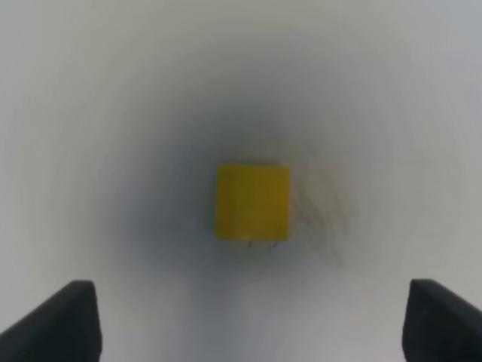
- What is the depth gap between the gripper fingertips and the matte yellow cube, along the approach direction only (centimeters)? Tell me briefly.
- Still 12.8 centimeters.
